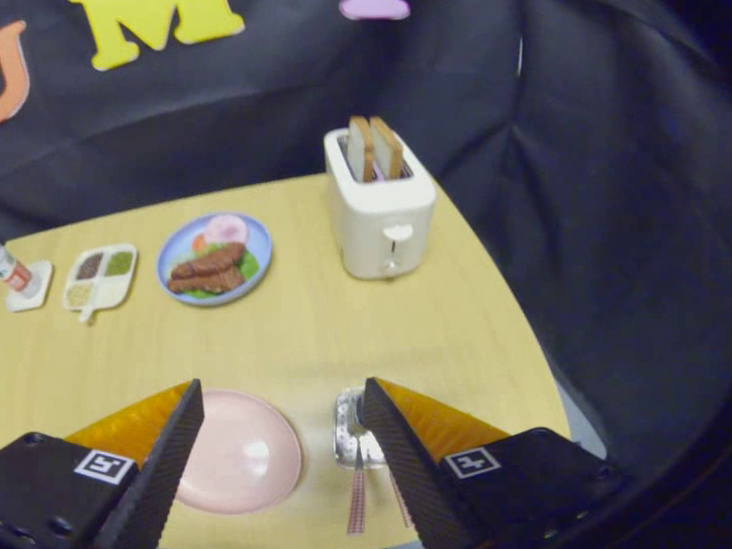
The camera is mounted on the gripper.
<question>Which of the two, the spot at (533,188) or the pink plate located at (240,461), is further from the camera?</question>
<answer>The spot at (533,188).</answer>
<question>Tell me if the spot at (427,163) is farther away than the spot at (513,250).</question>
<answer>No.</answer>
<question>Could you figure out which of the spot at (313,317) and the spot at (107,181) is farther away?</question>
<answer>The spot at (107,181).</answer>
